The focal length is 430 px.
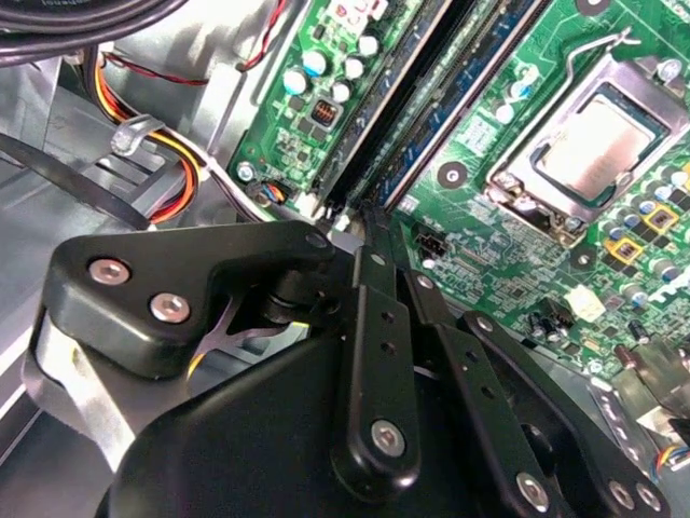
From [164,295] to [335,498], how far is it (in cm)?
4.4

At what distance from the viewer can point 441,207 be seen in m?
0.183

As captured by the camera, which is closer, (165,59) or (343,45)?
(343,45)

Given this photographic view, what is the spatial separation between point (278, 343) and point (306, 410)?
0.589 feet

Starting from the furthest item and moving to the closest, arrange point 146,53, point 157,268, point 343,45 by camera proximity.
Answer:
point 146,53 > point 343,45 > point 157,268

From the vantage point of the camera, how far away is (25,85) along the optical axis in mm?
121

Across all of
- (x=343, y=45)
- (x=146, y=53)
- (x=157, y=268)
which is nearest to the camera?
(x=157, y=268)

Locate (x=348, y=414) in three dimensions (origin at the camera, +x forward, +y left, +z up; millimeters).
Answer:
(67, -1, -25)

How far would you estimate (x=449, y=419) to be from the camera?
85mm

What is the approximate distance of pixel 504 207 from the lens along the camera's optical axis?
0.177m

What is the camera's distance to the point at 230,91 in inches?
6.56

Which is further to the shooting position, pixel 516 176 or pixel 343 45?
pixel 516 176

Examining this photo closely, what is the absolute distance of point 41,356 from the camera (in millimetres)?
79

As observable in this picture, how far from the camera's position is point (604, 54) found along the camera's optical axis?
0.477 feet

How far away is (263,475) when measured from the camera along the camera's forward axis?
5.8 cm

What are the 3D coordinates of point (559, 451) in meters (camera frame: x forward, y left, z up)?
(0.095, -0.048, -0.044)

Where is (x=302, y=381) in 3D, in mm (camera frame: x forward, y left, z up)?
(77, 7, -23)

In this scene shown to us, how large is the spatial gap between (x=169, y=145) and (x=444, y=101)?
0.329 ft

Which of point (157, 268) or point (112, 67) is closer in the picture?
point (157, 268)

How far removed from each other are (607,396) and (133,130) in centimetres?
26.9

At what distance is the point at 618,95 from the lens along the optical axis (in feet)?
0.497

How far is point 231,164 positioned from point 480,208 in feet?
0.351

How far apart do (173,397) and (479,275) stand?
160 millimetres
